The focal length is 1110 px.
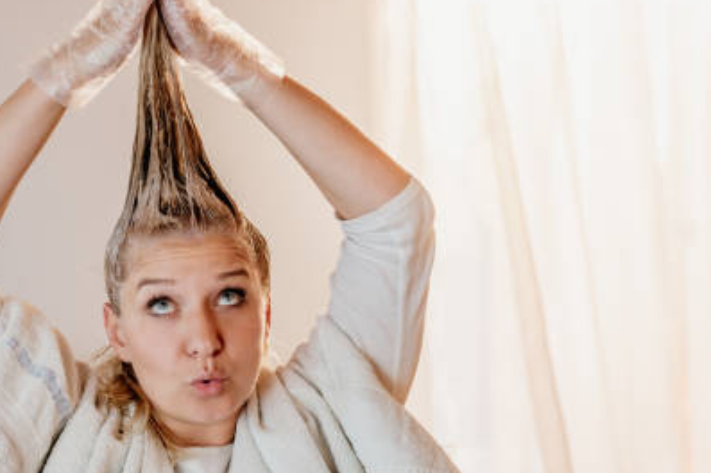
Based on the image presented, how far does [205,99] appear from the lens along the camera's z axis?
7.22 feet

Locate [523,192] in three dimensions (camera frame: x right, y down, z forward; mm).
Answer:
(322, -84, 2152)

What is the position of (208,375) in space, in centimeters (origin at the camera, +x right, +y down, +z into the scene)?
(-15, 14, 114)

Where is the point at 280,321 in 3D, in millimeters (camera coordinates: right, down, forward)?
(-158, 178, 2326)

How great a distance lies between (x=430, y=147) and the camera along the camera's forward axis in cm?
219

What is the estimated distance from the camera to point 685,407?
2.28 meters

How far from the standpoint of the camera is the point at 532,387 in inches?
82.8

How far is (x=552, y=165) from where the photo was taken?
214 centimetres

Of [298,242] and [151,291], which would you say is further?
[298,242]

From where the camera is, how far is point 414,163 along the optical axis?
2190 millimetres

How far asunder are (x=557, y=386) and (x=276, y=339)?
579 mm

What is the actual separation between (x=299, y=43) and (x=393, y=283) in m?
1.16

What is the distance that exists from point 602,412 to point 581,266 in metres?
0.29

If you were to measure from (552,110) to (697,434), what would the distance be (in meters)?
0.74

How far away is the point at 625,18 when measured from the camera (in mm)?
2150

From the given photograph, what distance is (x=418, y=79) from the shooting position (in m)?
2.18

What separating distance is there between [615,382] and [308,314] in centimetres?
63

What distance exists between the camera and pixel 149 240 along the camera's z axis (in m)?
1.17

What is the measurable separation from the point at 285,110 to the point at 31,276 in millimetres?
1012

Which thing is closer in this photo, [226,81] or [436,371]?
[226,81]
